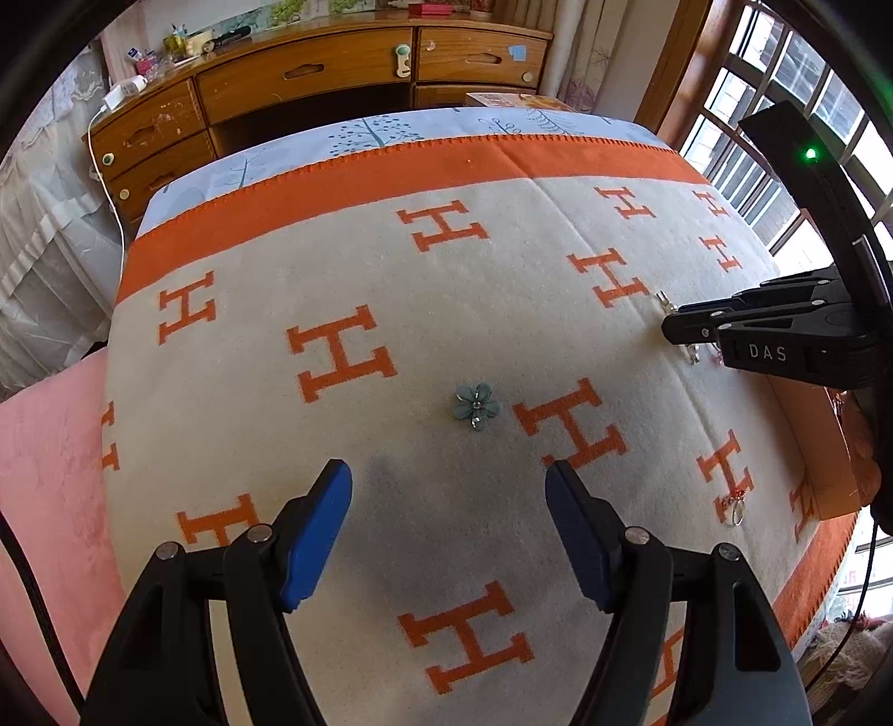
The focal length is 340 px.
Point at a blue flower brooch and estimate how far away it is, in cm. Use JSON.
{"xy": [475, 406], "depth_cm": 15.7}
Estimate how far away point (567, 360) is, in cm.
17.1
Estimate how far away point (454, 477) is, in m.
0.144
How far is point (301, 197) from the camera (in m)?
0.211
